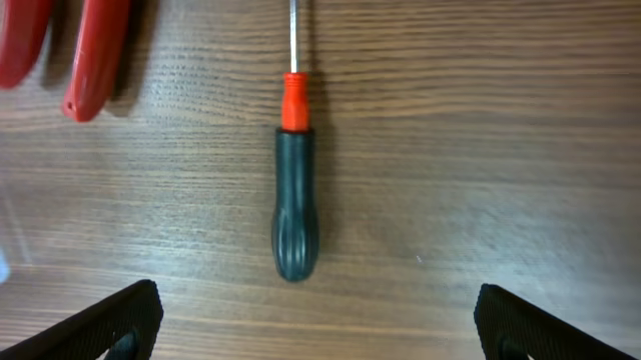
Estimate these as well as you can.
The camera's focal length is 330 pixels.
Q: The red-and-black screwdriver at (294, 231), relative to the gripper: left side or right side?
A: left
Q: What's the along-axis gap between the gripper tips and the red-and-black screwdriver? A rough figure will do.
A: roughly 2 inches
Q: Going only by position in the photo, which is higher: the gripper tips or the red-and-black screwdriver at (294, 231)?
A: the red-and-black screwdriver at (294, 231)
